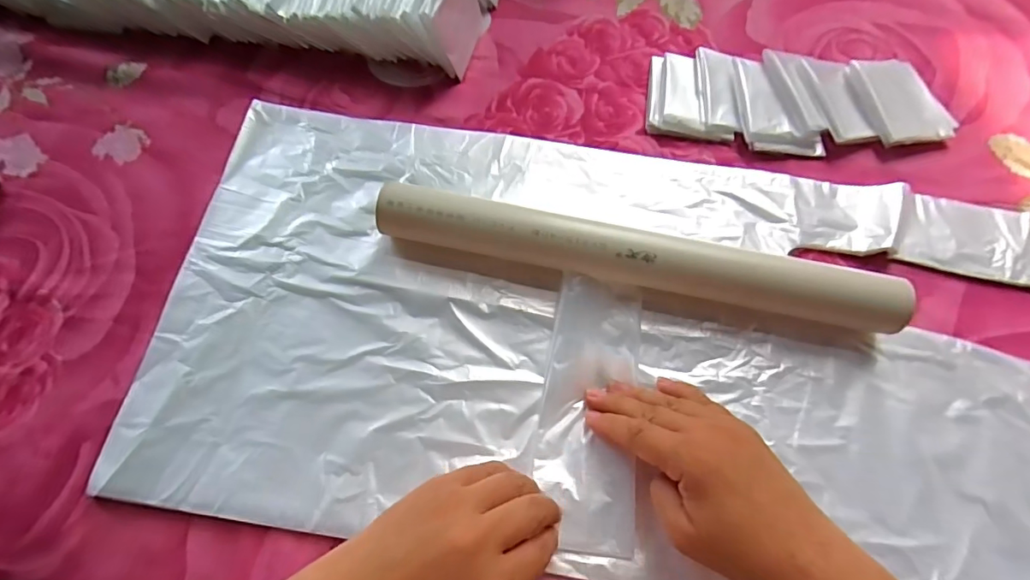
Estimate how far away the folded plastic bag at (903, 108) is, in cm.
40.6
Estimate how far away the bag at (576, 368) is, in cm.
31.5
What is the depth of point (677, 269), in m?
0.309
